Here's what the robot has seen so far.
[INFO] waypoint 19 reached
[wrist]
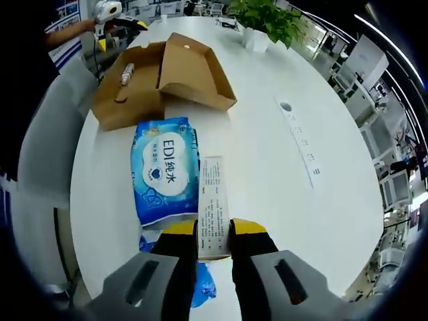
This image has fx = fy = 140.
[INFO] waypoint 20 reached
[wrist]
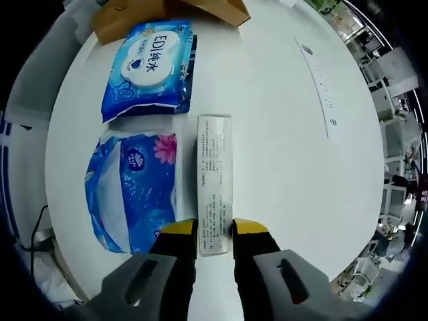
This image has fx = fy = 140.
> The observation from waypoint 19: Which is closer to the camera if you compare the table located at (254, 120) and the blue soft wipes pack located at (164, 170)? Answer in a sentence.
Comparing the table located at (254, 120) and the blue soft wipes pack located at (164, 170), the smaller distance from the camera belongs to the blue soft wipes pack.
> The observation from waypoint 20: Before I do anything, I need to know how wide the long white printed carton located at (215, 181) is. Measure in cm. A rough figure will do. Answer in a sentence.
The long white printed carton located at (215, 181) has a width of 3 cm.
